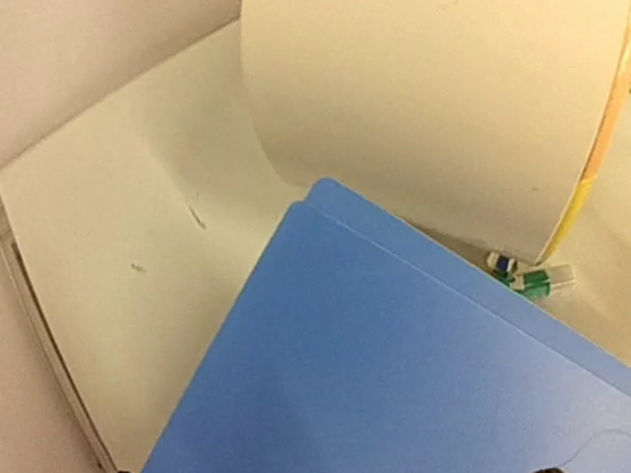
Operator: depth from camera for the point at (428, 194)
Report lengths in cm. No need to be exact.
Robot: 26 cm
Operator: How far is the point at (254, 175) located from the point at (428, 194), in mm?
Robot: 209 mm
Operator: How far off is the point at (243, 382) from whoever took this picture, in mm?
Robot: 183 mm
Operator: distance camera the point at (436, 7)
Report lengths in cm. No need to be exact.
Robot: 20 cm
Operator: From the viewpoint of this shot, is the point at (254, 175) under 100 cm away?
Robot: yes
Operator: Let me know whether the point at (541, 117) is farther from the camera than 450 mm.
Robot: no
